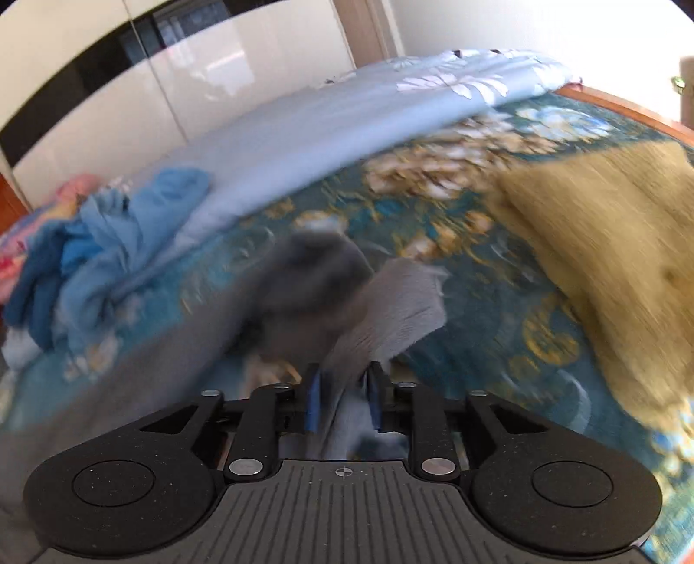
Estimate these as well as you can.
Which of the light blue quilt seen at <304, 126> and the surface at <493, 190> is at the greater distance from the camera? Answer in a sentence.
The farther one is the light blue quilt seen at <304, 126>.
Which of the surface at <449, 390> and the mustard blanket seen at <607, 243> is at the greater distance from the camera? Answer in a sentence.
The farther one is the surface at <449, 390>.
Which of the surface at <525, 79> and the surface at <521, 496> is at the greater distance from the camera? Answer in a sentence.
The farther one is the surface at <525, 79>.
